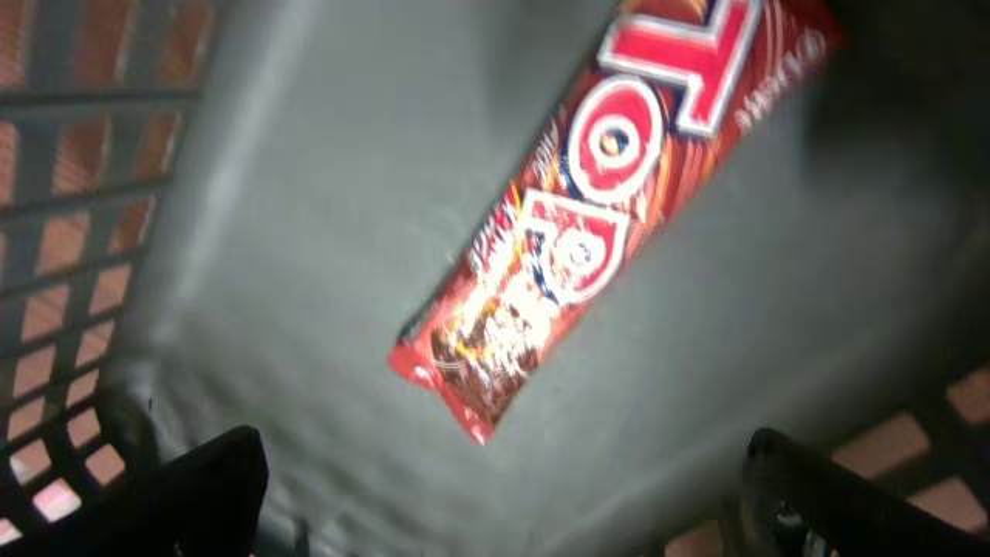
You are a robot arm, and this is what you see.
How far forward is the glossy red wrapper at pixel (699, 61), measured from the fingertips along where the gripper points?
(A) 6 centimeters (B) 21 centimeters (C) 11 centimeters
A
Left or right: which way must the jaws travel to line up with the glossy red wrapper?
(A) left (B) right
B
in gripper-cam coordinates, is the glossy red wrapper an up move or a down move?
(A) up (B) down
A
